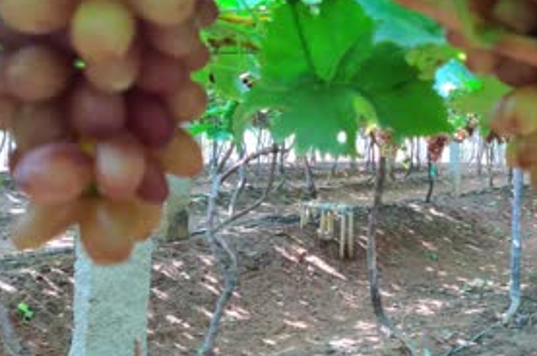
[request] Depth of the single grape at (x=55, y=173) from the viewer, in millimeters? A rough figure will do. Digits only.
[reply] 457
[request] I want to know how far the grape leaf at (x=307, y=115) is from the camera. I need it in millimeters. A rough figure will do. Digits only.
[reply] 798
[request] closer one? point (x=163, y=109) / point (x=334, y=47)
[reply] point (x=163, y=109)
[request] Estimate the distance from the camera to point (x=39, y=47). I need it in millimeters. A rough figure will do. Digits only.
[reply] 466
